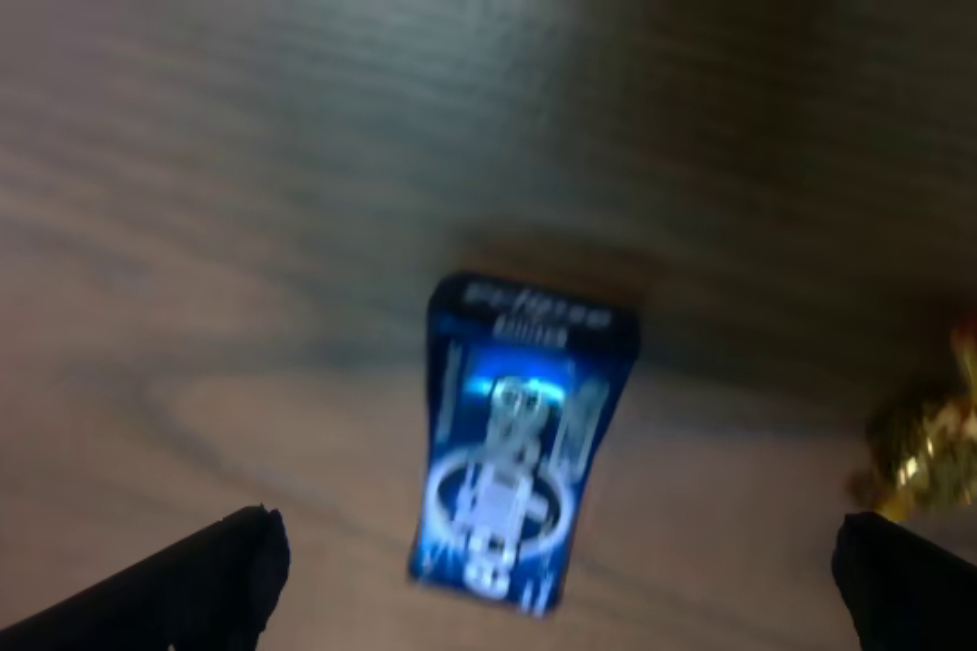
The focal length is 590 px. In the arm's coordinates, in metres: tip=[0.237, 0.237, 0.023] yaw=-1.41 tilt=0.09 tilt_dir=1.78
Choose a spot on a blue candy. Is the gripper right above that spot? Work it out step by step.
Blue candy: at (516, 443)
Spot straight below the gripper: (577, 451)
Error right in the image ≈ -0.011 m
Error up in the image ≈ 0.001 m
Image right, in the arm's axes = (cos(yaw), sin(yaw)) = (cos(-1.41), sin(-1.41)) = (0.160, -0.987)
Image up, in the arm's axes = (-sin(yaw), cos(yaw)) = (0.987, 0.160)
Move = error right × image right + error up × image up = -0.011 × (0.160, -0.987) + 0.001 × (0.987, 0.160) = (-0.001, 0.011) m
Target = tip + move = (0.237, 0.237) + (-0.001, 0.011) = (0.236, 0.248) m
Length of the move = √((-0.001)² + 0.011²) = 0.011 m
Lined up (within 0.02 m)? 0.011 < 0.02, so yes
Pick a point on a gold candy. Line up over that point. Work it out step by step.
Gold candy: at (941, 434)
Spot straight below the gripper: (577, 451)
Error right in the image ≈ 0.071 m
Error up in the image ≈ 0.002 m
Image right, in the arm's axes = (cos(yaw), sin(yaw)) = (cos(-1.41), sin(-1.41)) = (0.160, -0.987)
Image up, in the arm's axes = (-sin(yaw), cos(yaw)) = (0.987, 0.160)
Move = error right × image right + error up × image up = 0.071 × (0.160, -0.987) + 0.002 × (0.987, 0.160) = (0.013, -0.070) m
Target = tip + move = (0.237, 0.237) + (0.013, -0.070) = (0.250, 0.167) m
Length of the move = √(0.013² + (-0.070)²) = 0.071 m
Lined up already (within 0.02 m)? 0.071 ≥ 0.02, so no
